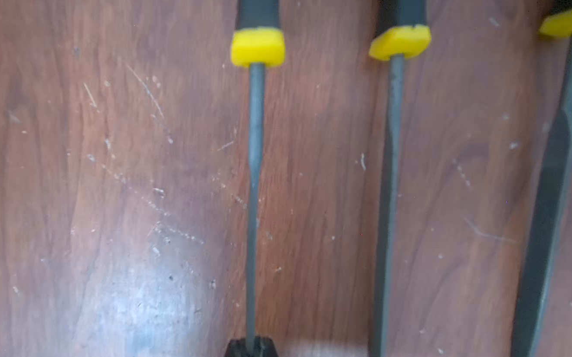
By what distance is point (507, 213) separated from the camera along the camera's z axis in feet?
0.357

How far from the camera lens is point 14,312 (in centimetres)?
9.8

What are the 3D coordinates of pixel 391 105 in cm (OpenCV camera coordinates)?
(3.3, -2.1, 9.8)

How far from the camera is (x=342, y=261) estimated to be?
0.106 m

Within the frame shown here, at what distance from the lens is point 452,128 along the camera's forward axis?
0.104 meters

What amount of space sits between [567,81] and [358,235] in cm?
7.7

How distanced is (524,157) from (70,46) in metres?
0.156

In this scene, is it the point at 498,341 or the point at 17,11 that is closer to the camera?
the point at 17,11

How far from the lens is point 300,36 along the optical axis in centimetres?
9.8

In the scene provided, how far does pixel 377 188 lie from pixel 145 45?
0.090 m

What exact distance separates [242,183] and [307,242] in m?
0.030

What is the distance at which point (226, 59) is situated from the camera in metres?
0.096

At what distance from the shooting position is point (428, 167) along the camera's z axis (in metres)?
0.105

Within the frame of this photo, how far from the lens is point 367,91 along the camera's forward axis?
0.101m

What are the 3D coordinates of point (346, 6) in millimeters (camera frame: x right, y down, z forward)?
(18, -51, 98)

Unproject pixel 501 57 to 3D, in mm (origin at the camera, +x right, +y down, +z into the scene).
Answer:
(68, -36, 104)

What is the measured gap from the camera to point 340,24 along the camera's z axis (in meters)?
0.098

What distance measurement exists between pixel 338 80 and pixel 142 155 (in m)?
0.070
